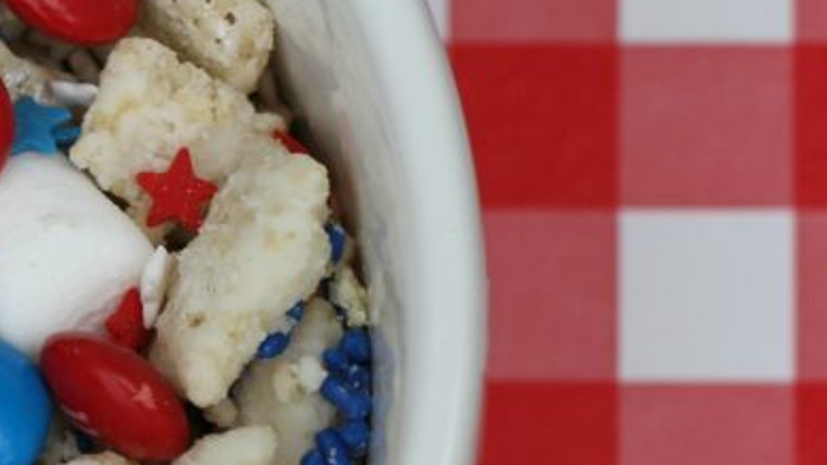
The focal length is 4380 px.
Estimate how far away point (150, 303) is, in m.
0.33
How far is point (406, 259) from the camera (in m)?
0.31
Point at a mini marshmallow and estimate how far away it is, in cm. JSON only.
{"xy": [47, 250], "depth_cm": 32.9}
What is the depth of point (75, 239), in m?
0.33
